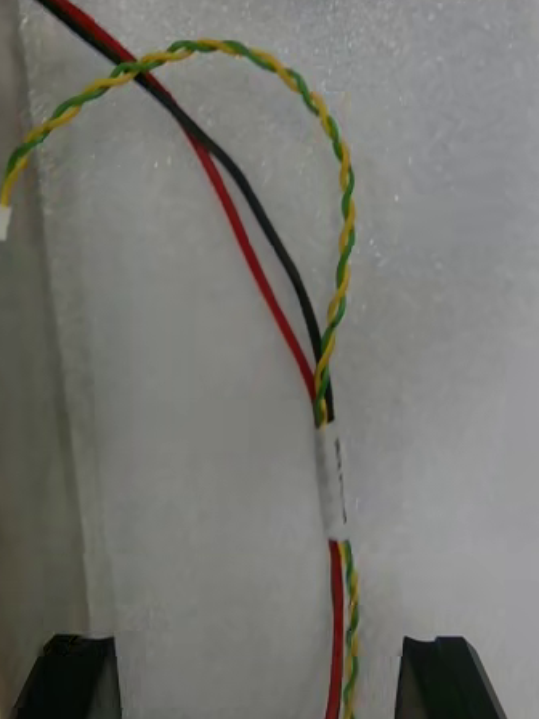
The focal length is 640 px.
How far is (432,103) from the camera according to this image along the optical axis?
10.1 centimetres

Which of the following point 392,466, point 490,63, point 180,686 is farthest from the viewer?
point 180,686

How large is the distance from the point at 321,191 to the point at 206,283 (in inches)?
1.02

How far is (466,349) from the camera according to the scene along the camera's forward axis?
0.112 metres

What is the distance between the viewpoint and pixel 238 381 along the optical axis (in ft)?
0.389

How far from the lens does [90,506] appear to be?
0.428ft

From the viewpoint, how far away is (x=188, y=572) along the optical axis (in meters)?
0.132

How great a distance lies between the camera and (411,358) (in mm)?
114

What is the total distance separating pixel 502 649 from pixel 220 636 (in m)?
0.058

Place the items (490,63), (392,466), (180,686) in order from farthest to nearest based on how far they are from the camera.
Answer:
(180,686) → (392,466) → (490,63)

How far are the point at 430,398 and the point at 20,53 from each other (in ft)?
0.305

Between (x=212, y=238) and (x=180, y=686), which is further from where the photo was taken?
(x=180, y=686)

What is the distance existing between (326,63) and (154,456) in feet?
0.256

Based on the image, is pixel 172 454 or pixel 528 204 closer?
pixel 528 204

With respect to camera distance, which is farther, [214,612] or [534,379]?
[214,612]

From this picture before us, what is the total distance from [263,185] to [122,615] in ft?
0.312

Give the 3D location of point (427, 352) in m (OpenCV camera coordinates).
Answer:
(0.028, -0.001, 0.113)

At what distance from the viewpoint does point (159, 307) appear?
116mm

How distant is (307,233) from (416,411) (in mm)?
38

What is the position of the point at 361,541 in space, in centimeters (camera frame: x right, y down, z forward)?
(1.8, 3.6, 12.5)

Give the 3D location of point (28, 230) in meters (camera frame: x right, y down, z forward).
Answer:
(-0.043, -0.023, 0.111)

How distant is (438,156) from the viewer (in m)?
0.104

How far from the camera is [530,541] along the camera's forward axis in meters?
0.121
